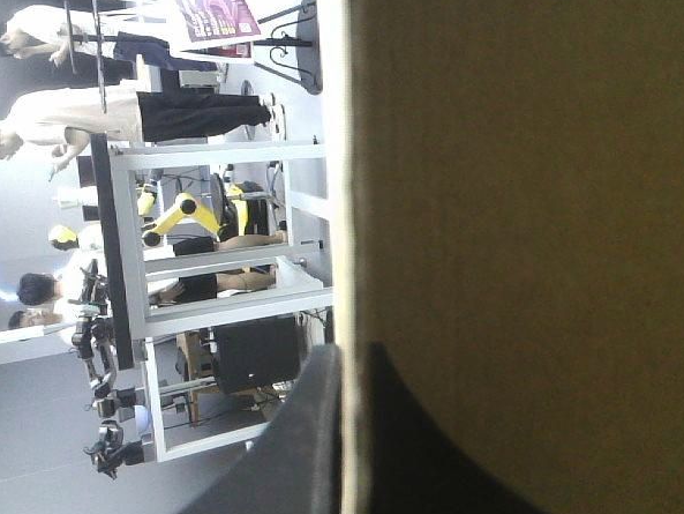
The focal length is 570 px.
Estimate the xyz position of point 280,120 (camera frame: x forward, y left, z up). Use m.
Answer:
(3.839, 0.414, 0.926)

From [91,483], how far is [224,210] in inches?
84.30

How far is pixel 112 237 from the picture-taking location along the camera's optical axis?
1935 millimetres

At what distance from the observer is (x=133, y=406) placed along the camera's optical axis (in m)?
3.191

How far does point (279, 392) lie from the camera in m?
4.074

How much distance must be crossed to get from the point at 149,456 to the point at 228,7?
8.077 feet

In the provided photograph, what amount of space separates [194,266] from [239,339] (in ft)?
1.658

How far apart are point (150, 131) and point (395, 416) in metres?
3.785

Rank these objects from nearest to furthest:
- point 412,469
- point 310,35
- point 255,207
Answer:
1. point 412,469
2. point 310,35
3. point 255,207

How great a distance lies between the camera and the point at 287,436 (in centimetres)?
8.4

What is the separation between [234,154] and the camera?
2424 millimetres

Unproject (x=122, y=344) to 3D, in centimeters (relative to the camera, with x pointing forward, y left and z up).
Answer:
(200.5, 75.9, -30.3)

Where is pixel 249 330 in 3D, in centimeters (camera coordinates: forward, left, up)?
(338.1, 54.3, -43.4)

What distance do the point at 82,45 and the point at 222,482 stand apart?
3.554 metres

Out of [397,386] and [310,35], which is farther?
[310,35]

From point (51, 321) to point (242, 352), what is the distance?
1.236 meters

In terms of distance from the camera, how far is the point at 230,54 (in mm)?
2956

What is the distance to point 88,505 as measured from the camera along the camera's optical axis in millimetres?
3208

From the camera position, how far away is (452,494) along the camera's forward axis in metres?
0.067

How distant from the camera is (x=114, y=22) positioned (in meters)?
3.207

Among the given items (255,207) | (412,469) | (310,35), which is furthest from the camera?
(255,207)

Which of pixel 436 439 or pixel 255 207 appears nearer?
pixel 436 439

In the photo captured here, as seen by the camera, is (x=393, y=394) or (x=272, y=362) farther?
(x=272, y=362)
